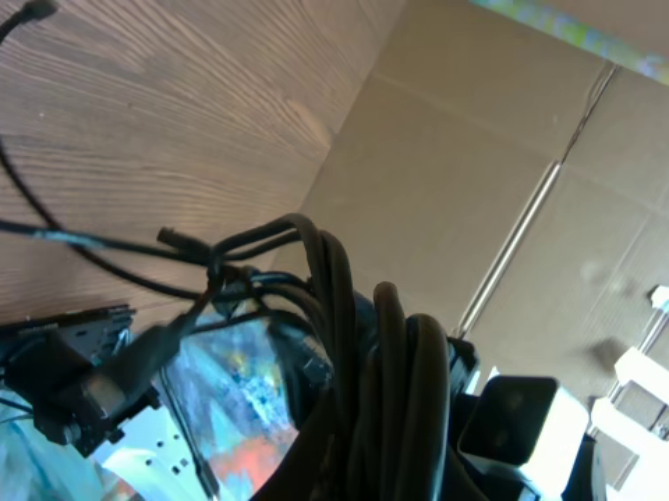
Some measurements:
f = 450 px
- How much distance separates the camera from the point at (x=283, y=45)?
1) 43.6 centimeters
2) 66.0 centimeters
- 2
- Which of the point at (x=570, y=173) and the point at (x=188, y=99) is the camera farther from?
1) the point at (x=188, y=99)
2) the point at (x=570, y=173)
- 2
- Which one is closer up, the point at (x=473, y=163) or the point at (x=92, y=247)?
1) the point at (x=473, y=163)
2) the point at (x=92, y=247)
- 2
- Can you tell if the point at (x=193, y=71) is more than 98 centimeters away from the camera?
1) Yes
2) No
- 2
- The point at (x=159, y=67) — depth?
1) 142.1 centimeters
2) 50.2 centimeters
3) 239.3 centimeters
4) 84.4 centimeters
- 2
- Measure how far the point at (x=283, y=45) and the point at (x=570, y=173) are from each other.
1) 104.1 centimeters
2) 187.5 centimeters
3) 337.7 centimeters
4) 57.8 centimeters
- 4
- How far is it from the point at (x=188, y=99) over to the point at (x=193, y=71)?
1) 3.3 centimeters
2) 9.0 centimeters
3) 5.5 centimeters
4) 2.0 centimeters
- 1
